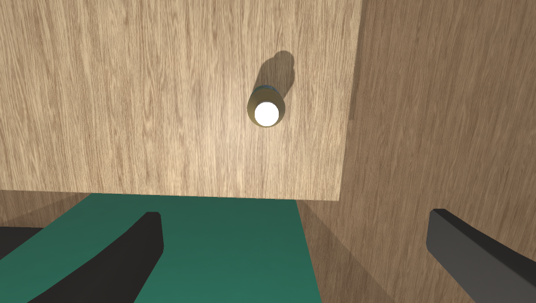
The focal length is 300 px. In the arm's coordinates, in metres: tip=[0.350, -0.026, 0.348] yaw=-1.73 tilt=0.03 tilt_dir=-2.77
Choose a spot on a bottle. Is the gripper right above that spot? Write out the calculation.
Bottle: at (265, 108)
Spot straight below the gripper: (272, 118)
Offset right in the picture: about -0.008 m
Offset up in the picture: about 0.013 m
Picture right, in the arm's axes = (cos(yaw), sin(yaw)) = (cos(-1.73), sin(-1.73)) = (-0.159, -0.987)
Picture up, in the arm's axes = (-sin(yaw), cos(yaw)) = (0.987, -0.159)
Move = offset right * picture right + offset up * picture up = -0.008 * (-0.159, -0.987) + 0.013 * (0.987, -0.159) = (0.014, 0.006) m
Goal = tip + move = (0.350, -0.026) + (0.014, 0.006) = (0.364, -0.020) m
Distance to move = sqrt(0.014^2 + 0.006^2) = 0.015 m
Lined up (within 0.02 m)? 0.015 < 0.02, so yes
